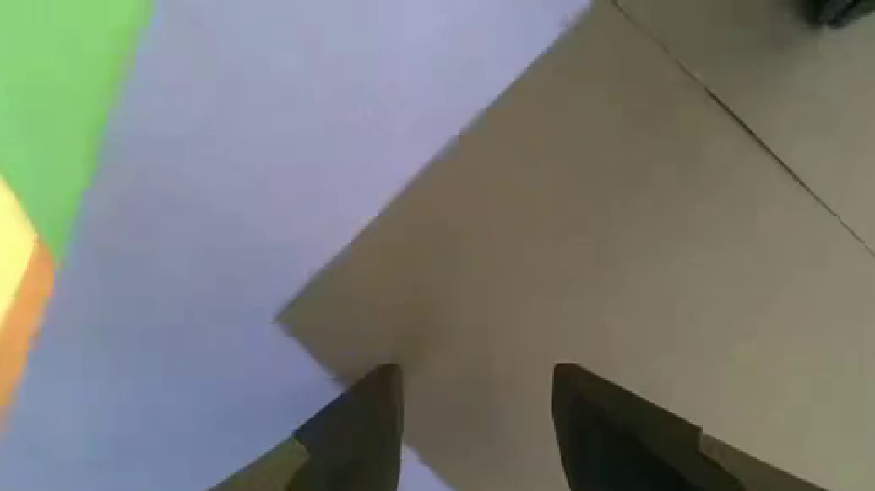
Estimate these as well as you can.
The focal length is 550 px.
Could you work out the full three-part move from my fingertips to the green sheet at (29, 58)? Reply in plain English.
77 millimeters left, 63 millimeters up and 3 millimeters forward, relative to the hand.

